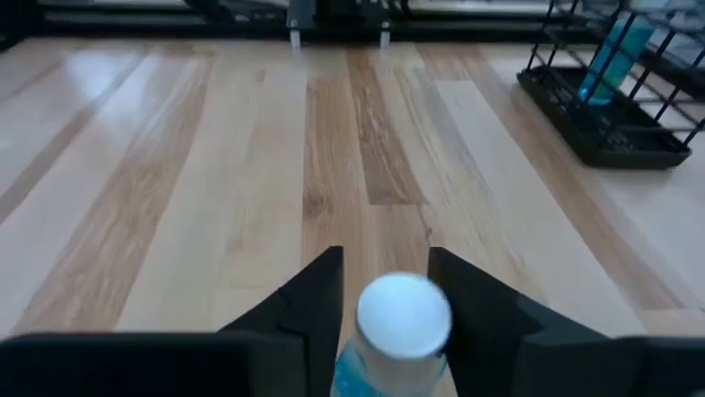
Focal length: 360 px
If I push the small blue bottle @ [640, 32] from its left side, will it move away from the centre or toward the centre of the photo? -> Away from the centre.
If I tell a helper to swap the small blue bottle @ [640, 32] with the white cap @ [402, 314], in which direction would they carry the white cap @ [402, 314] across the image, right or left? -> Right.
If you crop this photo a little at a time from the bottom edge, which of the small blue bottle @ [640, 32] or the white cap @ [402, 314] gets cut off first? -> The white cap.
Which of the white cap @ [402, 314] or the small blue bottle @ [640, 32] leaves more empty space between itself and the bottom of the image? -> The small blue bottle.
